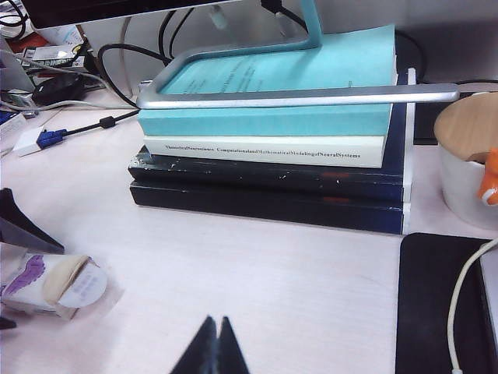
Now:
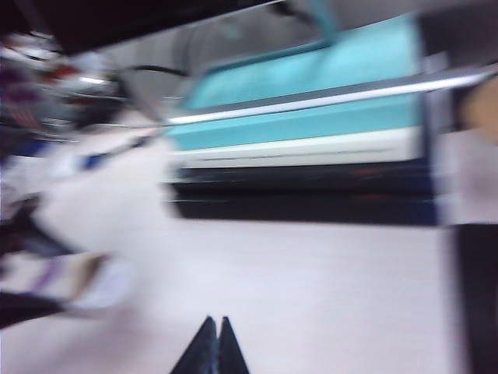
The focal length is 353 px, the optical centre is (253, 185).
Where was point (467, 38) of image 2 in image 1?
[443, 59]
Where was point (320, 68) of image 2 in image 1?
[301, 68]
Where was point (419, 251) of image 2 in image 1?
[379, 258]
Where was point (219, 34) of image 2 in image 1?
[202, 22]
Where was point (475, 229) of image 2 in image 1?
[433, 242]
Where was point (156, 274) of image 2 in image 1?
[111, 261]
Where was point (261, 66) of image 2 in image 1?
[242, 59]
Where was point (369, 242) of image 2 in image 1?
[331, 246]
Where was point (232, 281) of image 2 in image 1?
[190, 274]
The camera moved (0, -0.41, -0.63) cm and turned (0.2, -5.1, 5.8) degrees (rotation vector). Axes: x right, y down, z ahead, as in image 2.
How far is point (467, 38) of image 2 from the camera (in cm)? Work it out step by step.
Same point in image 1: (443, 59)
Lens distortion: small
Without the rotation = (443, 59) rotated by (-0.2, 5.1, -5.8) degrees = (471, 33)
Disparity in y = 33 − 38 = -5 px, too small to triangulate
Estimated depth ≈ 45.1 cm
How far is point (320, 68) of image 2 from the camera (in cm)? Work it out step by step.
Same point in image 1: (301, 68)
Lens distortion: small
Without the rotation = (301, 68) rotated by (-0.2, 5.1, -5.8) degrees = (321, 62)
Disparity in y = 62 − 68 = -6 px, too small to triangulate
Estimated depth ≈ 37.5 cm
